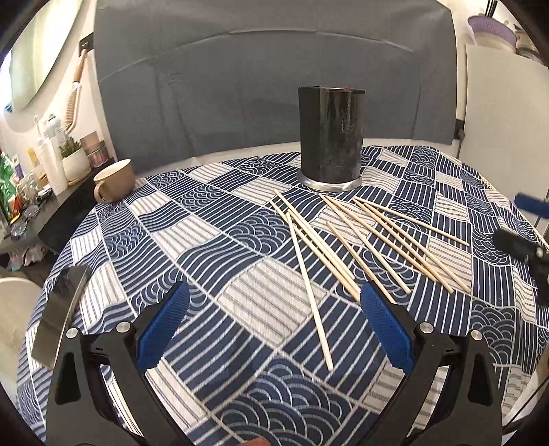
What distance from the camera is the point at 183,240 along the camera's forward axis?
0.25 metres

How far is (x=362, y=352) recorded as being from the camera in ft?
0.43

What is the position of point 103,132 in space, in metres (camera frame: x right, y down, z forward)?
(-0.482, -0.258, 0.411)

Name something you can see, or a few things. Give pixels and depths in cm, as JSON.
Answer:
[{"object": "holder", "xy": [330, 137], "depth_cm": 28.6}, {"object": "mug", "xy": [115, 179], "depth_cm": 34.1}, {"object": "chopsticks", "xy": [344, 241], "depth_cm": 23.1}, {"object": "grey panel", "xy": [268, 86], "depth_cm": 43.8}, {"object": "cloth", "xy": [171, 240], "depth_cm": 25.6}]

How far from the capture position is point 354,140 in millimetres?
292

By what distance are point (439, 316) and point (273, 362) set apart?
158 mm

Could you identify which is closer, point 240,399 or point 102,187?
point 240,399

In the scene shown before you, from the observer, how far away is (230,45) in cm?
35.8

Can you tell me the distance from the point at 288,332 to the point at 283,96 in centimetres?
50.6

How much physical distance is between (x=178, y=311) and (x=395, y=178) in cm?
40.6

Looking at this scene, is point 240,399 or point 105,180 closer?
point 240,399

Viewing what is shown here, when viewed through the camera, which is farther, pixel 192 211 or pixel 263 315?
pixel 192 211

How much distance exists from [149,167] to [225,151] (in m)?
0.23

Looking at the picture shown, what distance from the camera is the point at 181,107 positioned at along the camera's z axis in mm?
433

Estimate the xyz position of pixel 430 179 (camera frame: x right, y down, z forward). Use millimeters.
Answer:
(337, -95, 358)

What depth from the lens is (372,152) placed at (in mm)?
468

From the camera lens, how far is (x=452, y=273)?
170 mm

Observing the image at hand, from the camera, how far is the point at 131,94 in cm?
37.6
